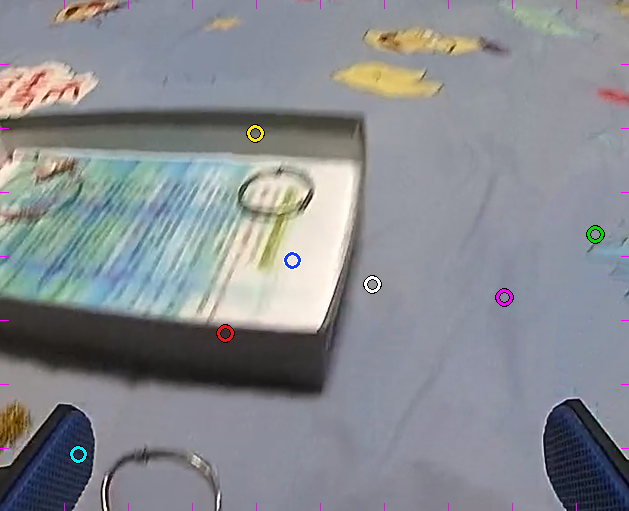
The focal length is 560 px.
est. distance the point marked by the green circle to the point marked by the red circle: 230 mm
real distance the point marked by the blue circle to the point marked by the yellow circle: 116 mm
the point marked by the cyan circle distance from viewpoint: 99 mm
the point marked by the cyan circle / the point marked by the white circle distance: 197 mm
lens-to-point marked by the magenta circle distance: 270 mm
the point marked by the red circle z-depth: 212 mm
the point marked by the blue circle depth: 295 mm
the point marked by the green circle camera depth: 310 mm
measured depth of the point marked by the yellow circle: 369 mm
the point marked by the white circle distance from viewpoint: 280 mm
